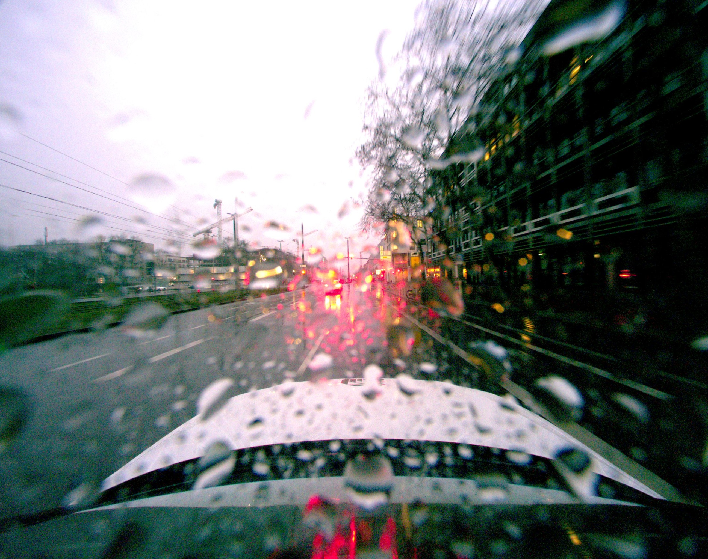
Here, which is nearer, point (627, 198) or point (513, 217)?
point (627, 198)

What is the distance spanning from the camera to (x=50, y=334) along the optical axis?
7.46 meters

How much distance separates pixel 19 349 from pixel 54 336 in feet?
3.01

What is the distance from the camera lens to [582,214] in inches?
611

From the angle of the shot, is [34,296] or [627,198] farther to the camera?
[34,296]

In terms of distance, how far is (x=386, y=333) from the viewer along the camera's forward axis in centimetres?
5062

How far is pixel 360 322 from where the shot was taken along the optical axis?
50981 mm

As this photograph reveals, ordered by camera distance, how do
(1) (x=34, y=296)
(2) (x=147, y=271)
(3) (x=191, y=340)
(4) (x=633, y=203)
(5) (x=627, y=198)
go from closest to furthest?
(3) (x=191, y=340)
(4) (x=633, y=203)
(5) (x=627, y=198)
(1) (x=34, y=296)
(2) (x=147, y=271)

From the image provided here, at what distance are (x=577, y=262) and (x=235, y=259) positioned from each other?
27.9 m

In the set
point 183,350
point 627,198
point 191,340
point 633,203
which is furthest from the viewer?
point 627,198

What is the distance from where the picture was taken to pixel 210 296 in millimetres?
24522

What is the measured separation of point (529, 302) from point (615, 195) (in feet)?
24.2

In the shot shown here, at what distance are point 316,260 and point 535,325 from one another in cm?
4547

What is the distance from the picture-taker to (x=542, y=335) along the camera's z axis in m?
6.86

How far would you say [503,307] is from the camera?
12338 mm

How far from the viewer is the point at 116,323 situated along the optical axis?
9.49 meters

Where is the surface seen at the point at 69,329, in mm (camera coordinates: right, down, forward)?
(-8865, 1573, 8123)

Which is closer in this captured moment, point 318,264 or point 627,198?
point 627,198

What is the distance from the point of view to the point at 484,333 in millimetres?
7431

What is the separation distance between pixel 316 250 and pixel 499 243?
34.1m

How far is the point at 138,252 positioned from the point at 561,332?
32.7m

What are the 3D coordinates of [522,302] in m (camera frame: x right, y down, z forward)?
(7.83, 1.18, 12.71)

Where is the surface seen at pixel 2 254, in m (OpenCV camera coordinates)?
(-21.25, -1.36, 15.77)
